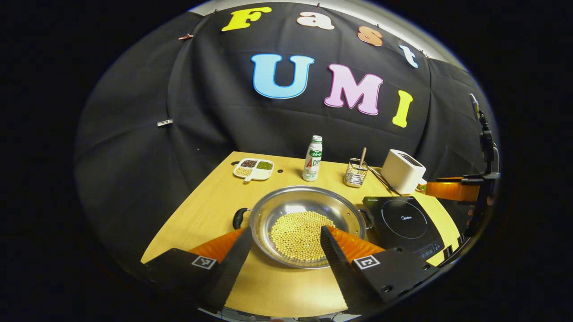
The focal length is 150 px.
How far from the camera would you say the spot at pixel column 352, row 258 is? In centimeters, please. 7.5 cm
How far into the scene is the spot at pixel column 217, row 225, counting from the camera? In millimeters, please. 327 mm
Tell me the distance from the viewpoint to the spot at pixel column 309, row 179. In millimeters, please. 583 mm
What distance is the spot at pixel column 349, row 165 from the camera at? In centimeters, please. 59.8 cm
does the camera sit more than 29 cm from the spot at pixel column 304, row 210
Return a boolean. true
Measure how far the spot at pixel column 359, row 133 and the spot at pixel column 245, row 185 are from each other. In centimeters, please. 73.5 cm
